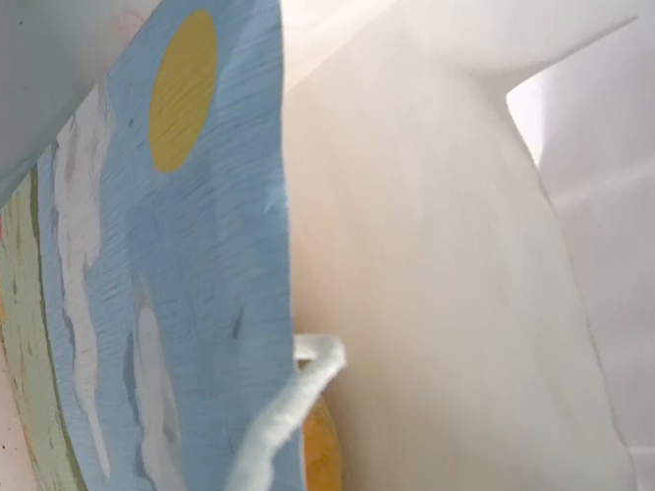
**How far away does the point at column 155, row 93 sit from the point where this was shot, in cm?**
Approx. 12.4 cm

**For the point at column 573, row 6 and the point at column 57, row 451, which is farther from the camera?**
The point at column 57, row 451

**Depth reading at the point at column 630, row 286, in cm?**
Approx. 19.6 cm

**Looking at this photo, what's the depth of the point at column 474, row 93, in cm?**
Approx. 21.0 cm

**the depth at the point at column 577, row 297, in cm?**
Approx. 21.0 cm

**I'd like the distance from the camera to the point at column 589, row 78. (Unit: cm)**
Approx. 19.0 cm

**how far the point at column 155, row 93 from the point at column 474, row 93
(Unit: cm)**
Approx. 11.1 cm

